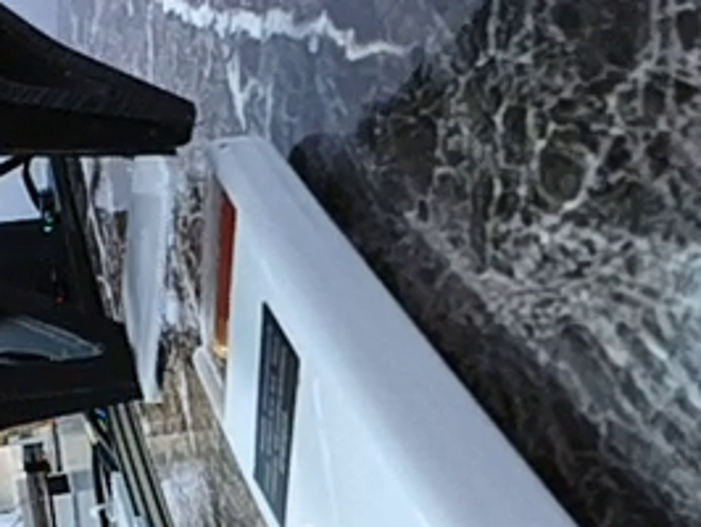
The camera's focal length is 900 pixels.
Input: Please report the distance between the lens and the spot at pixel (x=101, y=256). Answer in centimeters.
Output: It's about 47.0 centimeters away.
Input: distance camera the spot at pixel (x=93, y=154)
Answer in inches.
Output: I'd estimate 5.9 inches.
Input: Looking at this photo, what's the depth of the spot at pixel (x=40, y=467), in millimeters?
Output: Maybe 1335 millimeters.
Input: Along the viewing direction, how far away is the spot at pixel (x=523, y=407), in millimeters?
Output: 110 millimeters or so.
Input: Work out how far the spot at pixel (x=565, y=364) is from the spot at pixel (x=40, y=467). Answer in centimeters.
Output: Around 136.9 centimeters, point to point.
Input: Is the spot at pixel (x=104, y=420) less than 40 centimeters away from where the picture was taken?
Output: No.
